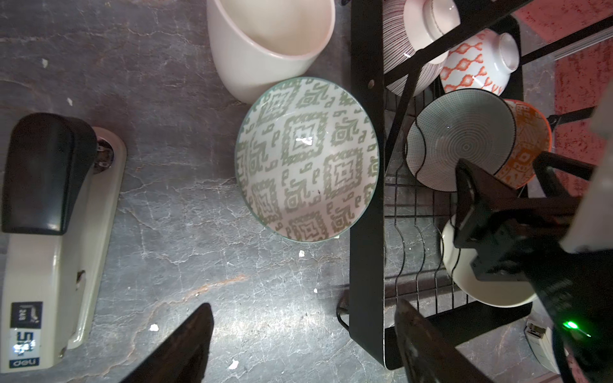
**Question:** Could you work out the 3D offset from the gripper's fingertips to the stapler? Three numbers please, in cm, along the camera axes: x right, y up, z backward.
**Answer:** (-14.4, 2.8, -2.9)

